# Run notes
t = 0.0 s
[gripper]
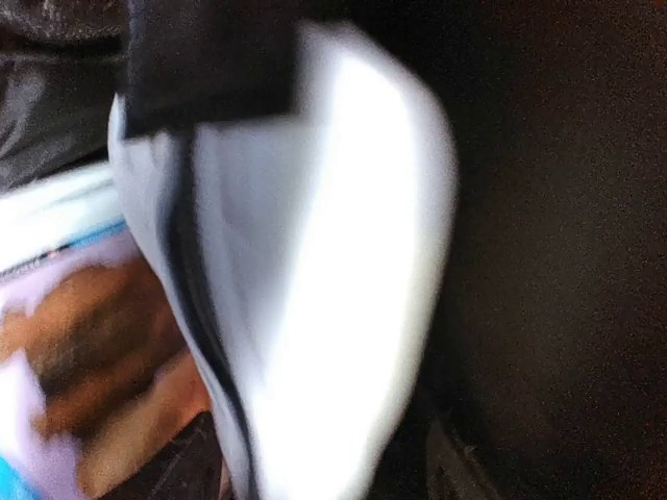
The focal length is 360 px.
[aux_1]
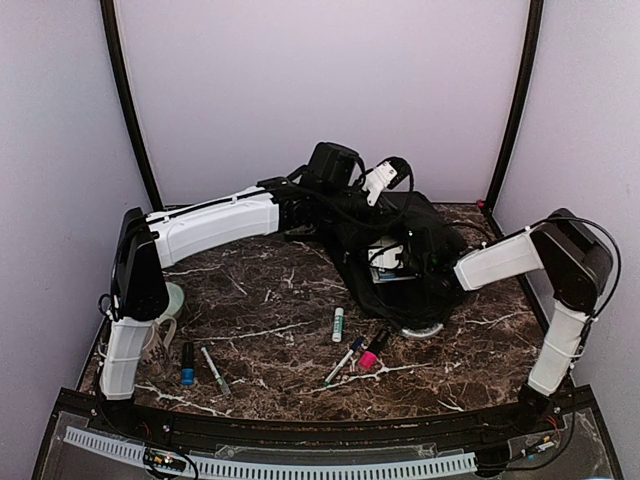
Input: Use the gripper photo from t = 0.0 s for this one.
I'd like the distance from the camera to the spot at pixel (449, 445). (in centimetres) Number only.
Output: 8.0
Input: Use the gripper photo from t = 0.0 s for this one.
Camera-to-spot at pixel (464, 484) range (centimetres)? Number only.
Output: 7.1
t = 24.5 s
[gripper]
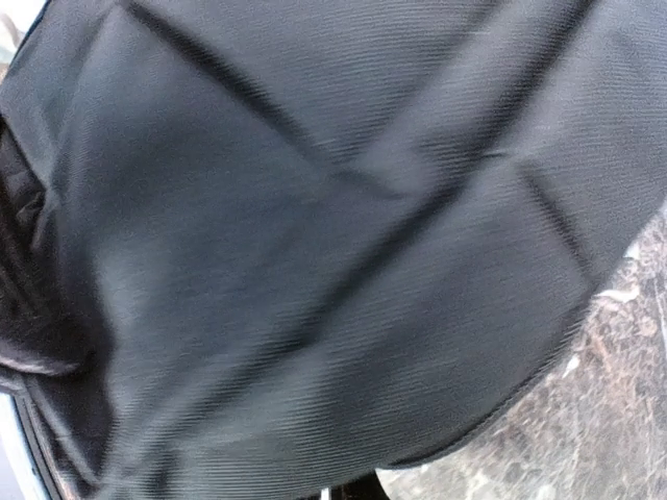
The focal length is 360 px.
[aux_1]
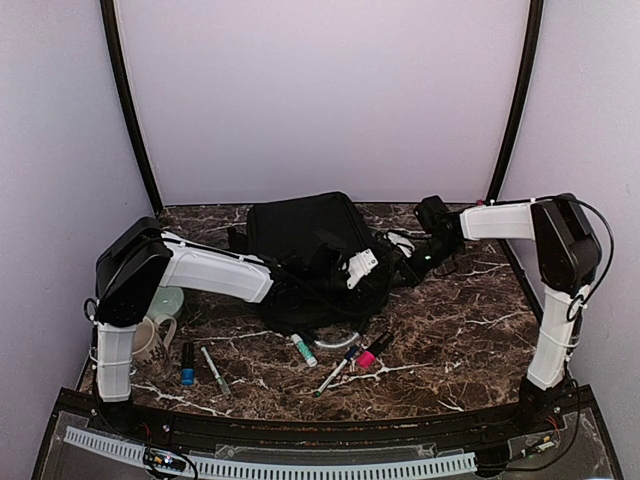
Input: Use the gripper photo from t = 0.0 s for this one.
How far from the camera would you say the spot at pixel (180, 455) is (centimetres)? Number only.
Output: 6.7
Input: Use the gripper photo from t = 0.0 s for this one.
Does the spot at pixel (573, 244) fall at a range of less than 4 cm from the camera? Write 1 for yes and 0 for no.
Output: 0
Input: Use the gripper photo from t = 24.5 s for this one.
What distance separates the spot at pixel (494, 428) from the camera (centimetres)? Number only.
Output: 11.4
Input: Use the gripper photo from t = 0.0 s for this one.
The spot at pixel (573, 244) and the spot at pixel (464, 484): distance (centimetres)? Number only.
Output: 6.2
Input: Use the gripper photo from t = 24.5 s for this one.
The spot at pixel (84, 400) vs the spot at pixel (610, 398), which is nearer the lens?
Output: spot at pixel (84, 400)
